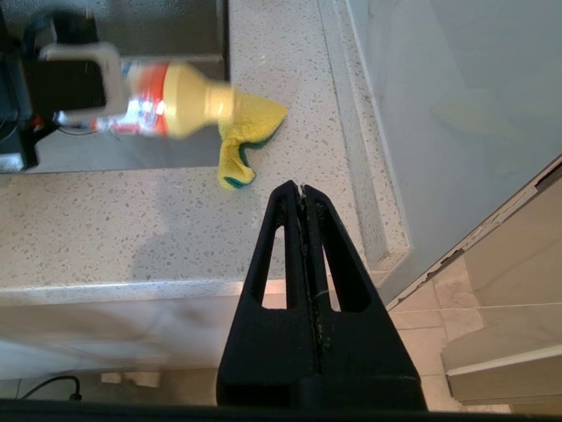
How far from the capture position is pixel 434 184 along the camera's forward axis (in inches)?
9.83

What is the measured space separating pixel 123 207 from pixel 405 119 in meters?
0.240

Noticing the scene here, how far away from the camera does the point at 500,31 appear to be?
0.590ft

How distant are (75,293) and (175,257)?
0.084 meters

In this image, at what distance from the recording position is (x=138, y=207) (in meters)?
0.318

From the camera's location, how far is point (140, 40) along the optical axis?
0.587 metres

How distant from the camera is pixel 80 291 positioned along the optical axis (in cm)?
29.1

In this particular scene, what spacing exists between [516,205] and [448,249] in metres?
0.063

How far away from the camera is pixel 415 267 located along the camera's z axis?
279mm

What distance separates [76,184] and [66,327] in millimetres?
162

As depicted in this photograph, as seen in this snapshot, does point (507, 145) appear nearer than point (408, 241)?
Yes

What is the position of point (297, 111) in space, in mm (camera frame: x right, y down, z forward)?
(17, -100, 380)

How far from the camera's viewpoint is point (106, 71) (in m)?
0.232

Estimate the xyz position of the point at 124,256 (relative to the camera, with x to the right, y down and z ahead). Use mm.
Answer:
(-125, 36, 296)

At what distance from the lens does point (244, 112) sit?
1.133ft

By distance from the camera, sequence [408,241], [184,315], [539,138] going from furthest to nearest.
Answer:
[184,315] > [408,241] > [539,138]

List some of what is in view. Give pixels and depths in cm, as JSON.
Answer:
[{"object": "worktop", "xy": [62, 234], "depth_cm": 30.4}]

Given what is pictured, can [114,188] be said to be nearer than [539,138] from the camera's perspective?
No
